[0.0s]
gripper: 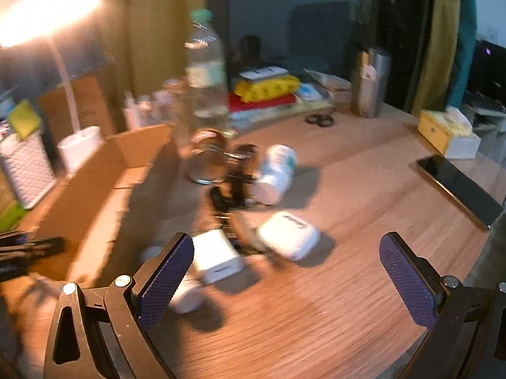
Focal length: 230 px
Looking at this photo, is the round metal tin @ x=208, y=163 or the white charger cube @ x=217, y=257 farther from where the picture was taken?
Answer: round metal tin
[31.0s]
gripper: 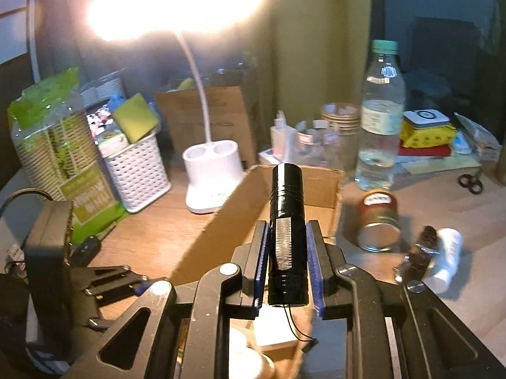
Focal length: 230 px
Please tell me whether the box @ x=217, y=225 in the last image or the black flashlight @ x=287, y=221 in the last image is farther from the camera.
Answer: box
